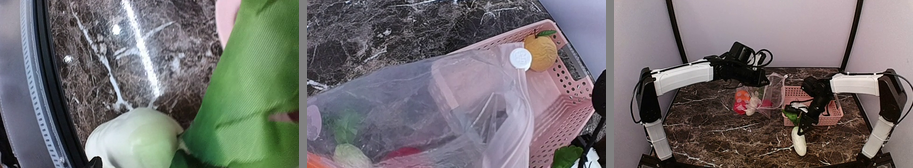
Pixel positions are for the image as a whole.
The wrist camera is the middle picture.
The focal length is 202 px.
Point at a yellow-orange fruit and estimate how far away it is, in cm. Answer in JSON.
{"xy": [541, 53], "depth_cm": 37.3}
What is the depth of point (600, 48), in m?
0.549
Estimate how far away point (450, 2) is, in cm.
39.9
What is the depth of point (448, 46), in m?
0.358
